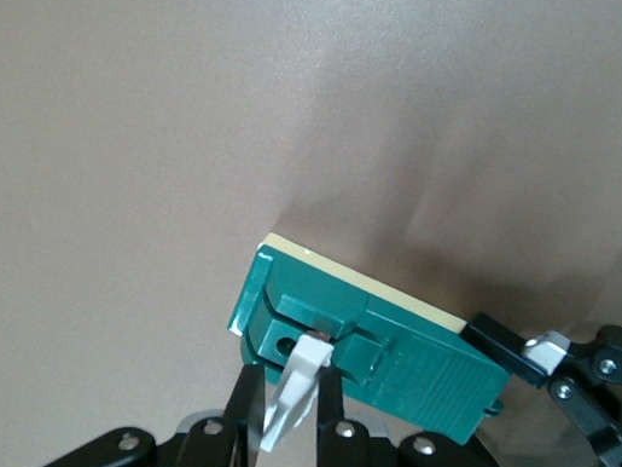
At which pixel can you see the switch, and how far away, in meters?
[418,358], 0.191 meters

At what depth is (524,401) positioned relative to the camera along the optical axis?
0.220 metres

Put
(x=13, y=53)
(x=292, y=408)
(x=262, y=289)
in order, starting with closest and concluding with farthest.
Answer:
1. (x=292, y=408)
2. (x=262, y=289)
3. (x=13, y=53)

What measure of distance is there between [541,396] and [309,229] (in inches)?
5.32

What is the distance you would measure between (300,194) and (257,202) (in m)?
0.020

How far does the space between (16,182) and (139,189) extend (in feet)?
0.222

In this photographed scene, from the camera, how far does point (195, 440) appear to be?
115 millimetres

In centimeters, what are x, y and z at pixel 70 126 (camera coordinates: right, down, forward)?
(-11.4, -5.1, 22.3)

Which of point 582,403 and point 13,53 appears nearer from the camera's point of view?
point 582,403

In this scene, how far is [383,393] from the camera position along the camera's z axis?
0.199 metres

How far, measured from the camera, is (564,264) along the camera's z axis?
197 millimetres

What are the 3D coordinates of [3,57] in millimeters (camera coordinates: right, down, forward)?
(-143, -82, 219)

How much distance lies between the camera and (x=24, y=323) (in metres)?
0.265

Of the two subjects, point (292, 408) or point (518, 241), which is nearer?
point (292, 408)

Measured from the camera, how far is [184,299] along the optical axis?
240 millimetres

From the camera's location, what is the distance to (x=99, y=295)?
0.818 ft

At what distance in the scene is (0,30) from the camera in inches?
8.46

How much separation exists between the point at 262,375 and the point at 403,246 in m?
0.090
